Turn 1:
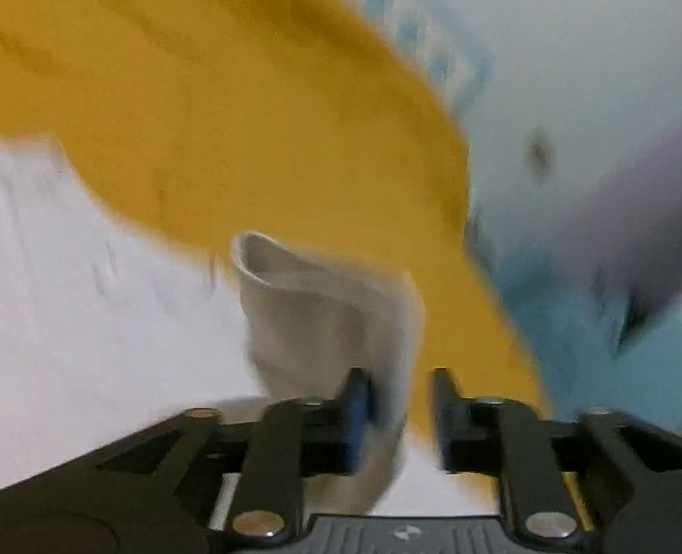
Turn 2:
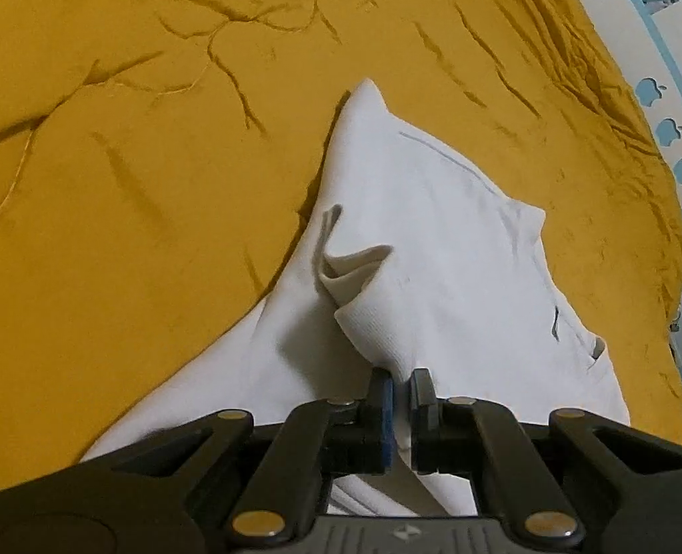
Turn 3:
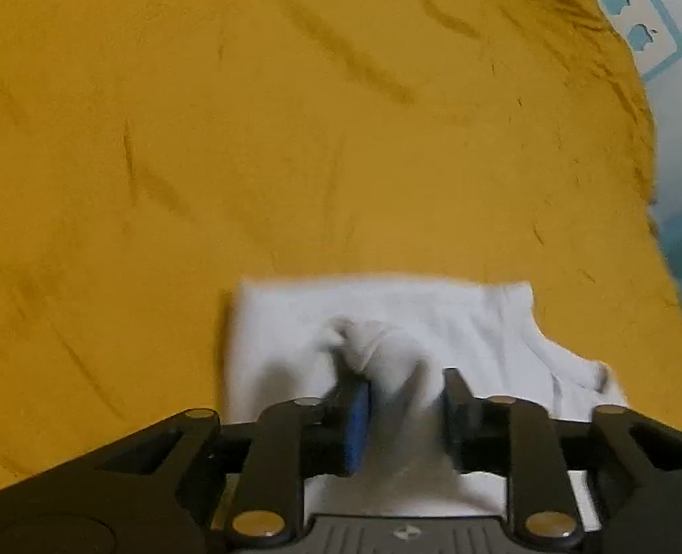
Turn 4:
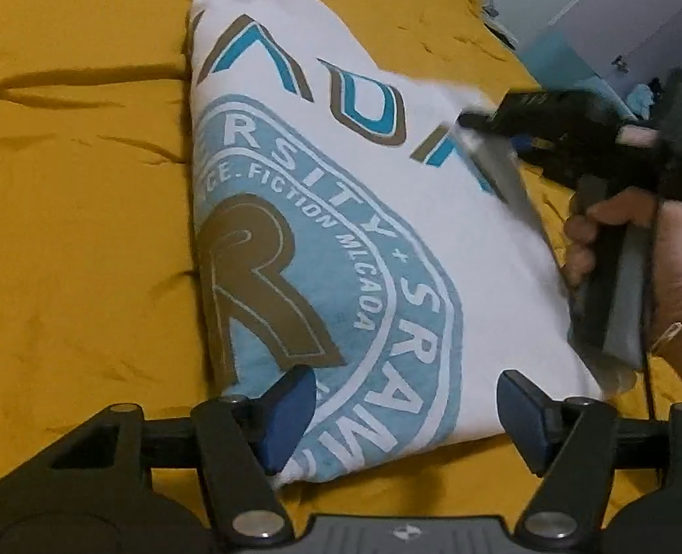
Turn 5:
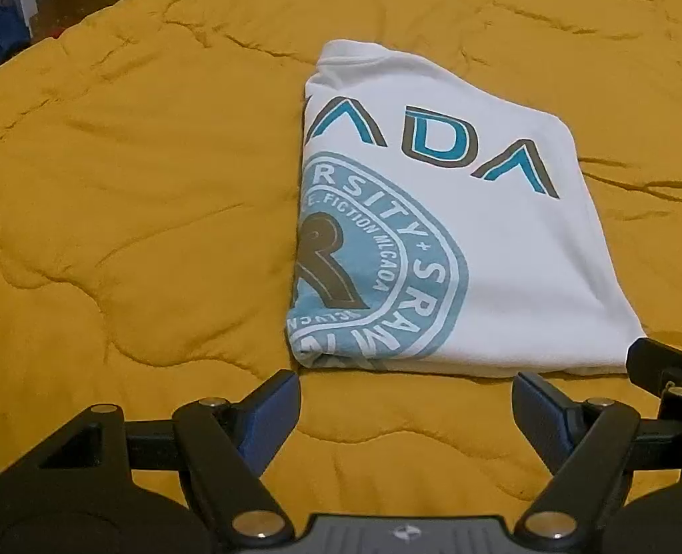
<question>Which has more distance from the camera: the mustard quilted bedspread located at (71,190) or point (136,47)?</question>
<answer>point (136,47)</answer>
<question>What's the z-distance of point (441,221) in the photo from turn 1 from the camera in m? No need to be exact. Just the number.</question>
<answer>1.3</answer>
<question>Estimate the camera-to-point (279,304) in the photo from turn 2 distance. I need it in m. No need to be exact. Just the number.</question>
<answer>0.2</answer>
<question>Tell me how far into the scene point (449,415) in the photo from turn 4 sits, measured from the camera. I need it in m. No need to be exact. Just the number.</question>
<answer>0.2</answer>
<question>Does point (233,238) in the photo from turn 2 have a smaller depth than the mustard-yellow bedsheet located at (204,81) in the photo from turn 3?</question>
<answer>Yes.</answer>
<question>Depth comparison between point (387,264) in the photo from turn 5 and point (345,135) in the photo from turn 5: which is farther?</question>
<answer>point (345,135) in the photo from turn 5</answer>
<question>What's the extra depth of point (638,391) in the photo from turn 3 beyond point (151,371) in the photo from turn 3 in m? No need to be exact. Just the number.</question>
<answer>0.4</answer>
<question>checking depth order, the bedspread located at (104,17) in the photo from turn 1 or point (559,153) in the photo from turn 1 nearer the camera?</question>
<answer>bedspread located at (104,17) in the photo from turn 1</answer>
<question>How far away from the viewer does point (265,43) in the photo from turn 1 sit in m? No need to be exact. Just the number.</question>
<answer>1.2</answer>
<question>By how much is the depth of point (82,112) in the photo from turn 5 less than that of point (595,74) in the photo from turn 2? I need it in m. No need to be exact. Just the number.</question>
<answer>0.9</answer>
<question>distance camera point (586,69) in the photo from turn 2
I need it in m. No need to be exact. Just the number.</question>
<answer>1.3</answer>
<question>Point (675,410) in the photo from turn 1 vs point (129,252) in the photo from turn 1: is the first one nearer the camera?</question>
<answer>No.</answer>
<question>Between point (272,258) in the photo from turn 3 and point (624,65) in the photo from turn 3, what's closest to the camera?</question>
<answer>point (272,258) in the photo from turn 3</answer>
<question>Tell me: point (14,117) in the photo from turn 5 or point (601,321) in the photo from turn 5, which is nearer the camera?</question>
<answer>point (601,321) in the photo from turn 5</answer>
